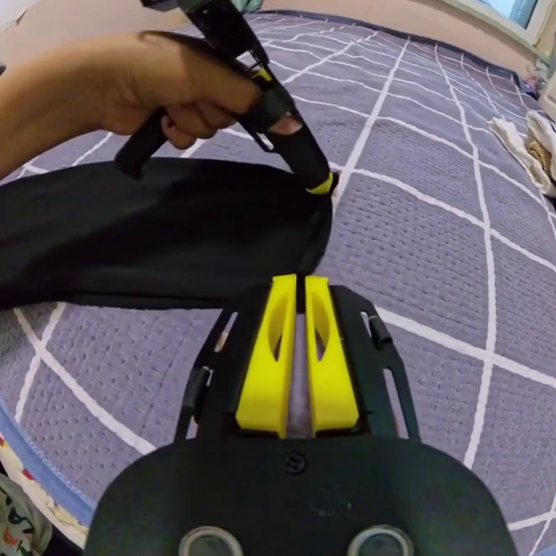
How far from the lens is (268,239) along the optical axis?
0.192 meters

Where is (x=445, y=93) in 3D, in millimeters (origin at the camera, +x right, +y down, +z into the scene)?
(414, -487, 403)

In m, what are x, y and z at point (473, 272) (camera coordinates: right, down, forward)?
(0.186, -0.005, 0.179)

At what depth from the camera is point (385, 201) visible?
21.6 cm

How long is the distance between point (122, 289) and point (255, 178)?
154 millimetres

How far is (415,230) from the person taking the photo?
201 mm

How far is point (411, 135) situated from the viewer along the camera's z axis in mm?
280

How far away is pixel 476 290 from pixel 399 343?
0.341ft

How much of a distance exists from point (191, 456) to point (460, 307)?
0.703ft

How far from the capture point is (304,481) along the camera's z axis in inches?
1.58

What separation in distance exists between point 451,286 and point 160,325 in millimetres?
241

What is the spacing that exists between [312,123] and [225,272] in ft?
0.801

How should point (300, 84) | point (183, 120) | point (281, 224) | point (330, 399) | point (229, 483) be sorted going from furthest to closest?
point (300, 84) > point (281, 224) > point (183, 120) > point (330, 399) > point (229, 483)

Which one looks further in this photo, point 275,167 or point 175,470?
point 275,167

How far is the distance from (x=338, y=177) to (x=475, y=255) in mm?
165

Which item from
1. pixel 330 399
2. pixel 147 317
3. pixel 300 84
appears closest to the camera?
pixel 330 399

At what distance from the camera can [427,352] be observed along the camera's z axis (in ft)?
0.493

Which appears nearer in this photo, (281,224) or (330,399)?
(330,399)

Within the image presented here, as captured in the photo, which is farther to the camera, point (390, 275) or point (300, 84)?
point (300, 84)

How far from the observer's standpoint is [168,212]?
203mm

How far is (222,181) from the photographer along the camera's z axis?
0.219 metres

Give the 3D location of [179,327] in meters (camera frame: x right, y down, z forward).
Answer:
(-0.071, 0.035, 0.163)

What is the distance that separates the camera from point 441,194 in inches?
8.85
